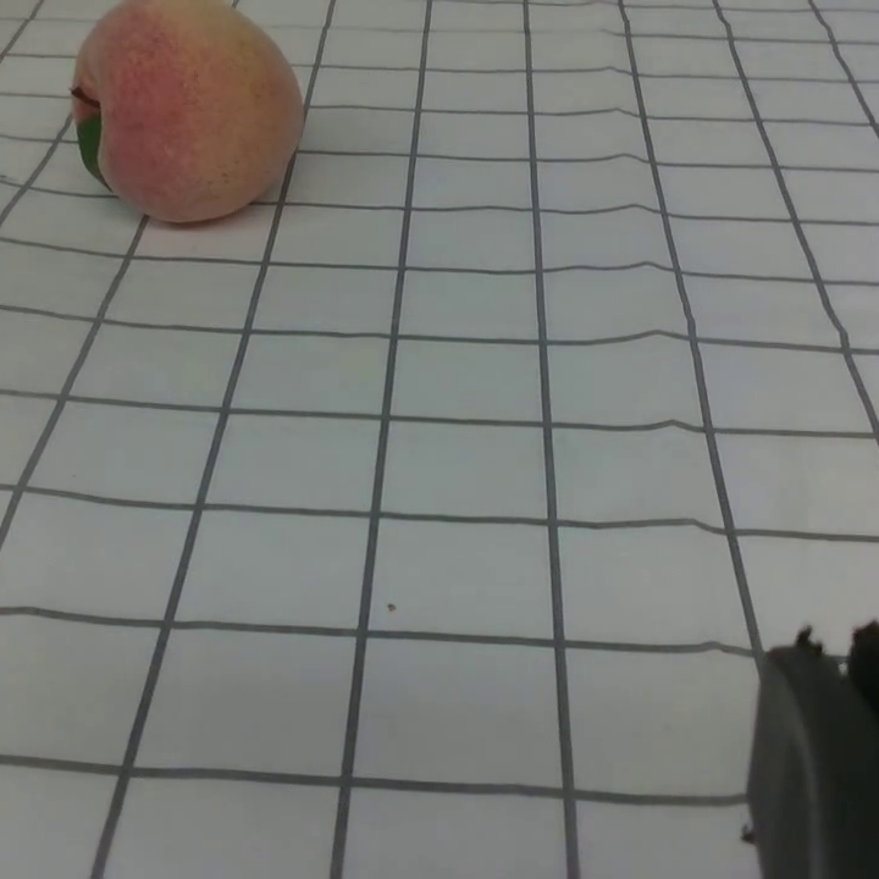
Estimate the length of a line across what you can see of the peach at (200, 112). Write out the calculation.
True size ≈ 8.0 cm
Edge pixels: (73, 112), (304, 112)
Size in the image = 304 − 73 = 231 px
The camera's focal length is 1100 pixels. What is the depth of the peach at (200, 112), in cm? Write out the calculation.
Depth = focal length × true size ÷ size in the image = 1100 × 8.0 ÷ 231 = 38.1 cm
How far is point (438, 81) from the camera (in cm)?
49.4
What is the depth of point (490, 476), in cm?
31.0
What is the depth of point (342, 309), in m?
0.37
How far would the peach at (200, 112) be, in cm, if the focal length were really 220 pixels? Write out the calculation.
Depth = focal length × true size ÷ size in the image = 220 × 8.0 ÷ 231 = 7.6 cm
